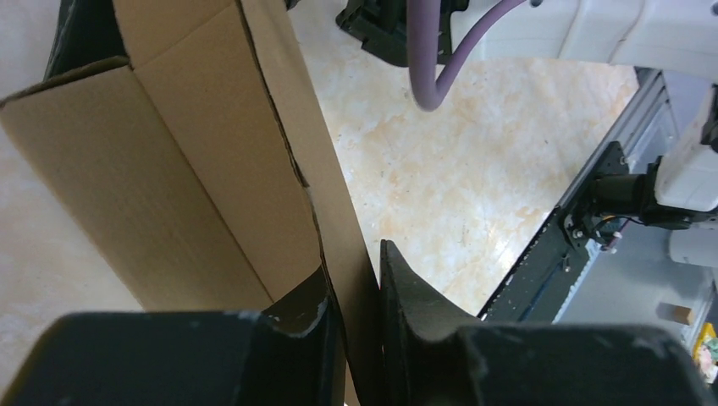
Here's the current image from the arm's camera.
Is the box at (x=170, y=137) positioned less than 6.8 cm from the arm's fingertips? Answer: No
